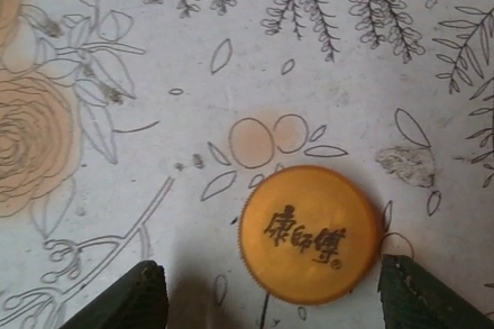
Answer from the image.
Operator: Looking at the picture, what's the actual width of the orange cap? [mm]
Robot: 29
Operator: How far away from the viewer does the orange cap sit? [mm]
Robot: 92
